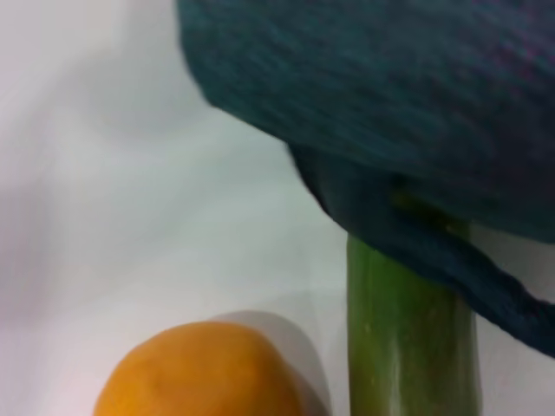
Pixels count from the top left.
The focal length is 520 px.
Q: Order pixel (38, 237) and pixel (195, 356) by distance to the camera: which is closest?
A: Pixel (195, 356).
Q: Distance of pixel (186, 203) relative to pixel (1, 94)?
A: About 108mm.
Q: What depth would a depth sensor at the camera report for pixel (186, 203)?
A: About 231mm.
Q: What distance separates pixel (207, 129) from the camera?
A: About 236mm.
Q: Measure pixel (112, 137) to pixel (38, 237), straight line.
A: About 56mm.
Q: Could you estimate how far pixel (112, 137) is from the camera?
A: About 242mm.
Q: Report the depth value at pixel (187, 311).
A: About 222mm.
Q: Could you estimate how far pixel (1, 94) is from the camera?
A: About 253mm.
